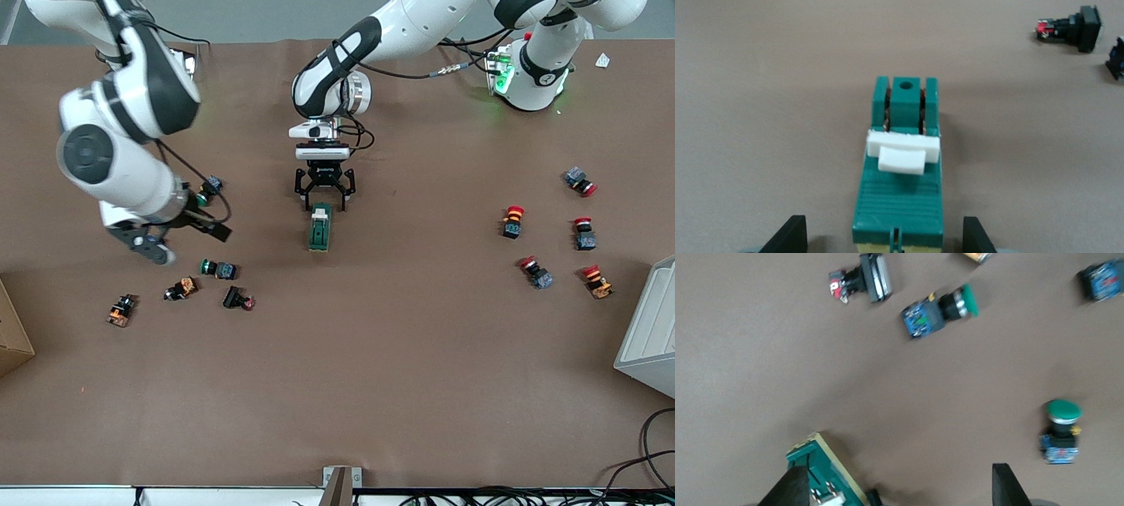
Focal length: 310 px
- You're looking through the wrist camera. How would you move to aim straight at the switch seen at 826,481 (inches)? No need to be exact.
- left: 4 in / down: 5 in
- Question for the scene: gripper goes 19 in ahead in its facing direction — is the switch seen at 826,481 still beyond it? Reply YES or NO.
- NO
